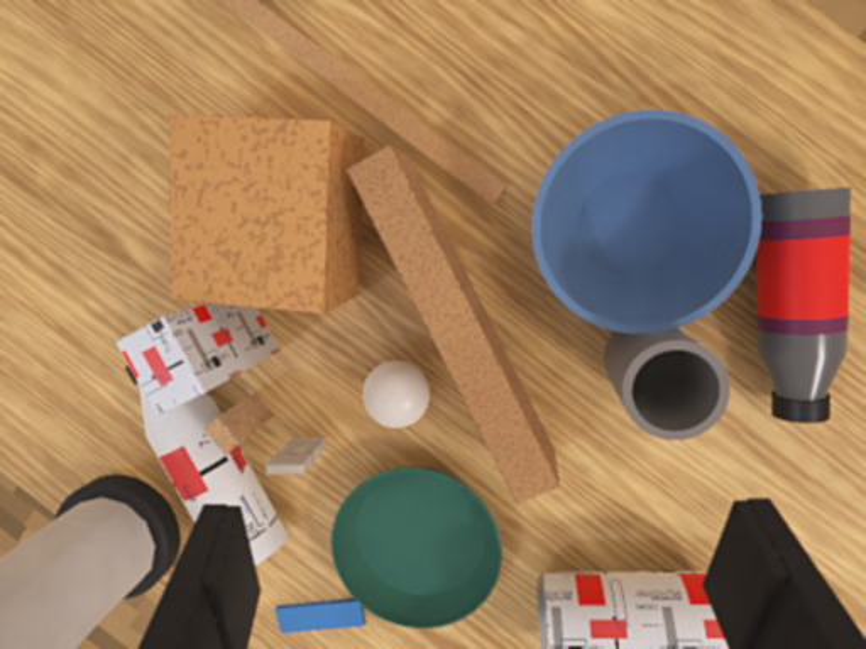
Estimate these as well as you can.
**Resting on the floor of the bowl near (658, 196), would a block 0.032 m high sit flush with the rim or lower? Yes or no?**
yes

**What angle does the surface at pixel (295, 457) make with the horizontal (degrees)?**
about 89°

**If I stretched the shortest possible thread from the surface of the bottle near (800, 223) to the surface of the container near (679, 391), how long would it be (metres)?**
about 0.033 m

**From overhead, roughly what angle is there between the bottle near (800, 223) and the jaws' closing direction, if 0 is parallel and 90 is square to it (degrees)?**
about 86°

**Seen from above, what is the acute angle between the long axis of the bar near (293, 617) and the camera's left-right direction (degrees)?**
about 11°

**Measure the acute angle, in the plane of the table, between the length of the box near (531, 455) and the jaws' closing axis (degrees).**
about 63°

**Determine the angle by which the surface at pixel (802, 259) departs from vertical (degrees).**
about 69°

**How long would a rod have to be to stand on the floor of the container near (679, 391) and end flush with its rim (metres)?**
about 0.069 m

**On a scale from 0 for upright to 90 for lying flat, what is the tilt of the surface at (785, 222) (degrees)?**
about 47°

